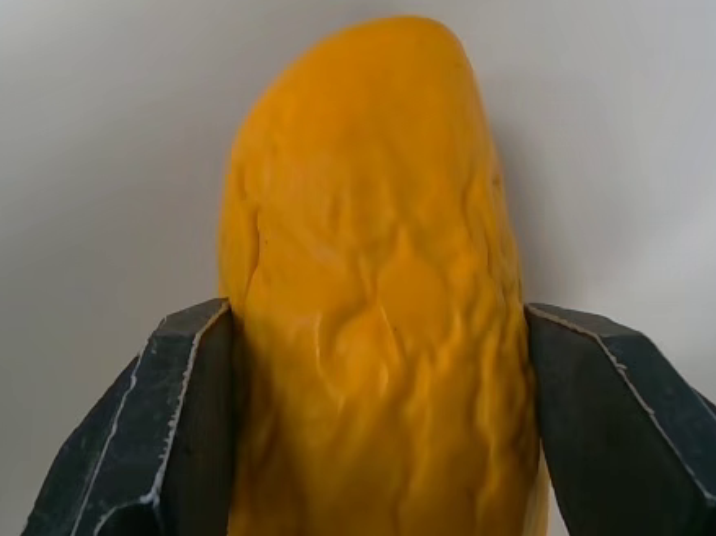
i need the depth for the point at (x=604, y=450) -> About 7.4 centimetres.
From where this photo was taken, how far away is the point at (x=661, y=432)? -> About 6.5 centimetres.
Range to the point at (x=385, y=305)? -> About 7.9 centimetres.
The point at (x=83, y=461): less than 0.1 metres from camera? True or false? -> True.
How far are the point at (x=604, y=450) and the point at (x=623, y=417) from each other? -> About 0.6 centimetres.
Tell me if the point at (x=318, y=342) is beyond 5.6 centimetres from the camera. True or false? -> True.
